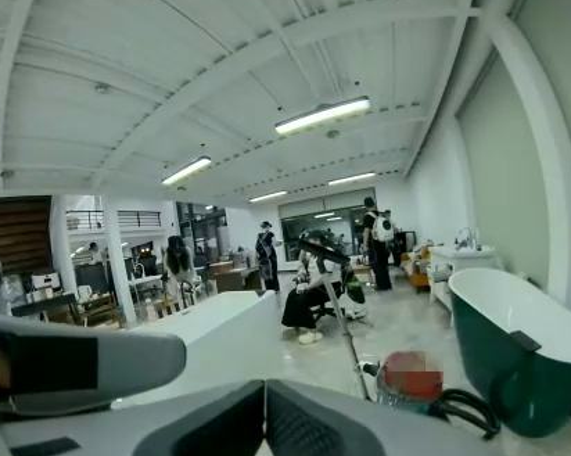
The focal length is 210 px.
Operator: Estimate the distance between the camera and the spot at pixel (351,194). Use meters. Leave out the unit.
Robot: 5.48
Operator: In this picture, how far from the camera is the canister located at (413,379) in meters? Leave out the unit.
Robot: 0.69
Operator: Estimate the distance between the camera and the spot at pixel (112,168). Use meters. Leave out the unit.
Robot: 2.75
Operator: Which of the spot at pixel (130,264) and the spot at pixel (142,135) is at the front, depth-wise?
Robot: spot at pixel (142,135)
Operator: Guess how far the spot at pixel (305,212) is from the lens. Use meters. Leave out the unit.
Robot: 5.69
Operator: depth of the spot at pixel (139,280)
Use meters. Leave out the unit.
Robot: 3.51
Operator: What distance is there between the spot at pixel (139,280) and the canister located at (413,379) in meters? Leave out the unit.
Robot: 4.51
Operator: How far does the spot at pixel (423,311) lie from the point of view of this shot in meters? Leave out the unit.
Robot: 2.35
